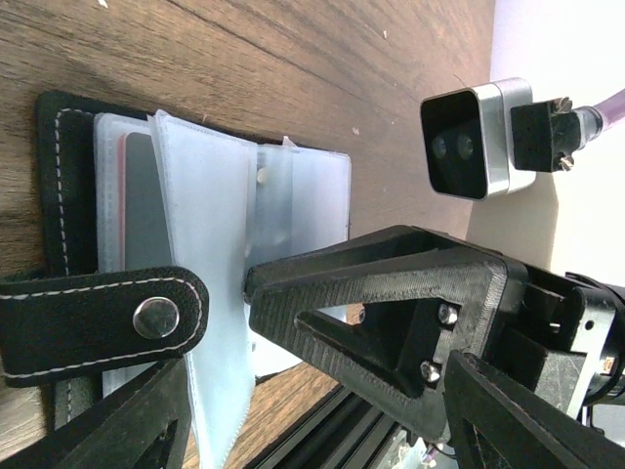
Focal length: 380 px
> If the robot was trying to centre the grey credit card at [146, 243], did its aim overshoot to the left?
no
> If you faced the camera, which of your ears, right or left, would be farther from the grey credit card at [146, 243]?
left
